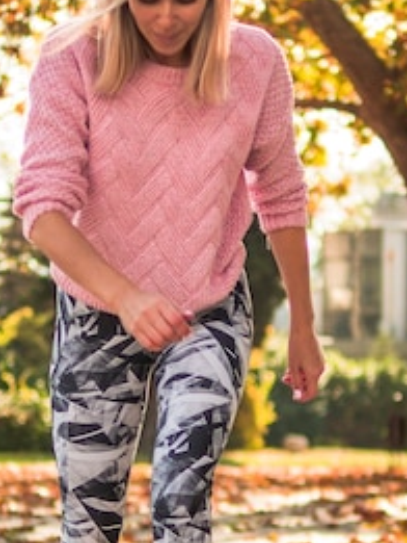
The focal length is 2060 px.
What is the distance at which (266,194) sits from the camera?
467cm

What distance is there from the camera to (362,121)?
23270 millimetres

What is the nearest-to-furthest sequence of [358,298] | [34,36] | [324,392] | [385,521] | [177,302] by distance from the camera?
[177,302] < [385,521] < [34,36] < [324,392] < [358,298]

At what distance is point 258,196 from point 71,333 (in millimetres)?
552

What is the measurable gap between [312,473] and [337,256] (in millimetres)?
42854

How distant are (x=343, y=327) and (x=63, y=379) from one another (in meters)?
62.4

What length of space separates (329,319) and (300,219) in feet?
206

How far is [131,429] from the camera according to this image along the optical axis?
453 centimetres

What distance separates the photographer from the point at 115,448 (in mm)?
4502

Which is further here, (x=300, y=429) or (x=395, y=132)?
(x=300, y=429)

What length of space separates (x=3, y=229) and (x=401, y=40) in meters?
33.5

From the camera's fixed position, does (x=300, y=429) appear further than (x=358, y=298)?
No

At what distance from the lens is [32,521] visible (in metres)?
14.4

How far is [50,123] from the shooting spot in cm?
438

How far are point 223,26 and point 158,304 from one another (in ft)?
2.27

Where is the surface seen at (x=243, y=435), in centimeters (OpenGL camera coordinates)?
(76, -306, -3831)

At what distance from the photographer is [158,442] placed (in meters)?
4.33

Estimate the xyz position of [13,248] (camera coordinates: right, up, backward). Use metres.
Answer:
(-4.82, 0.58, -52.15)

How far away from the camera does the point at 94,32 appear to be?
4.43 meters

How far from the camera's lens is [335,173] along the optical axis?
26.5 metres

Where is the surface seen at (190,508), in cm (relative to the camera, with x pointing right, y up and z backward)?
(-3, -49, -422)

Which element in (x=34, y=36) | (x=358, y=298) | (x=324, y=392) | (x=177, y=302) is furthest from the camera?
(x=358, y=298)

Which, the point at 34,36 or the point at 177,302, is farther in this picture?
the point at 34,36
